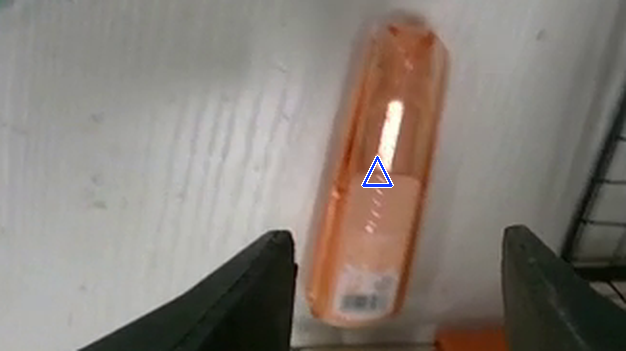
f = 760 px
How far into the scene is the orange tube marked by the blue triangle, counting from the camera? 188mm.
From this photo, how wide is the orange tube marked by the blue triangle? 26mm.
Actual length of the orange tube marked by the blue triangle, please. 85mm.
